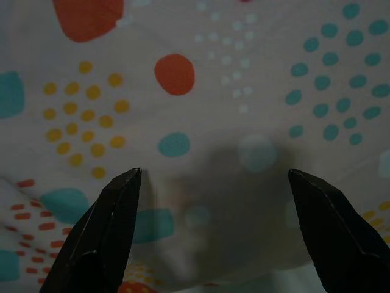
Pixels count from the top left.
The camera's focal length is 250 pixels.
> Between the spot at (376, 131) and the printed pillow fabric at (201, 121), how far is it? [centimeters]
8.3 cm
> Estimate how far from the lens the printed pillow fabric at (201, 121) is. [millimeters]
113 mm
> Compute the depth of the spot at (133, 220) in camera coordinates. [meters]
0.097 m
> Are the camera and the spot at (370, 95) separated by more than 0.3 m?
nope
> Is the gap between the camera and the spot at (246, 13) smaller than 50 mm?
nope
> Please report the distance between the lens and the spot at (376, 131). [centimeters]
11.6 cm
